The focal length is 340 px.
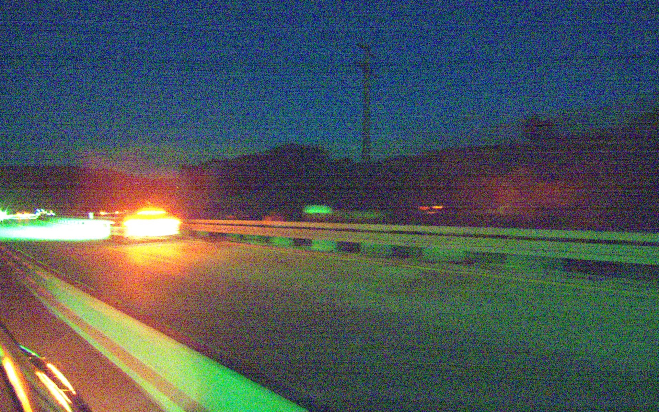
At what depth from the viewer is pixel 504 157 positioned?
248ft

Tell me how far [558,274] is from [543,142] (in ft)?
265

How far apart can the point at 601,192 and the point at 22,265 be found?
7082 cm

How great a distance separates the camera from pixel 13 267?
7.80m

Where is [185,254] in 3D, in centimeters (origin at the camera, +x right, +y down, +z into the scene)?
(-431, 149, 1064)

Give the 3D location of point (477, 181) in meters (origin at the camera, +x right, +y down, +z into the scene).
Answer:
(32.56, -4.86, 72.93)

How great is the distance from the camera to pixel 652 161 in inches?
2220

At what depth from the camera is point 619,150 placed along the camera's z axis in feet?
202

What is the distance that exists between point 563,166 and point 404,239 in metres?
71.1

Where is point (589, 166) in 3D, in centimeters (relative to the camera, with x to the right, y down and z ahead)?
(4764, -667, 6152)

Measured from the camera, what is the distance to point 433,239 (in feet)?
27.6

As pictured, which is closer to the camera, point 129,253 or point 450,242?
point 450,242

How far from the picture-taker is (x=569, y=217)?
171 ft

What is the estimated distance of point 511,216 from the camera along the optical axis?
57.5 metres

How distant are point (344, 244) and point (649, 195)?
195 feet

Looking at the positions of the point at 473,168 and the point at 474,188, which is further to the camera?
the point at 473,168

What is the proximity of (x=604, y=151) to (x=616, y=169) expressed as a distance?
21.3 ft

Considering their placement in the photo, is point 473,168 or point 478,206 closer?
point 478,206

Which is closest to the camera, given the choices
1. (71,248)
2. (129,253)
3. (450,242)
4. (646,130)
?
(450,242)

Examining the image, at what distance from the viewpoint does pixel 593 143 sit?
6648 centimetres

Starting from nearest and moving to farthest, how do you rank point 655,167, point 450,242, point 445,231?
1. point 450,242
2. point 445,231
3. point 655,167

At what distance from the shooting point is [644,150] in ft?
195

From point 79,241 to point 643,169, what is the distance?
74.9 metres
